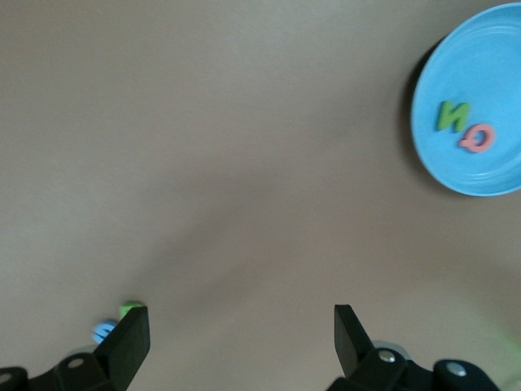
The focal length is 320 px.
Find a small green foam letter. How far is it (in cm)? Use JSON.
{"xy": [451, 116], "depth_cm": 34.8}
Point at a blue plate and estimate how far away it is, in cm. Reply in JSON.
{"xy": [473, 69], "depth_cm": 34.4}
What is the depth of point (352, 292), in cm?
40.9
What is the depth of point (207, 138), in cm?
34.5
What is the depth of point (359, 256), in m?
0.395
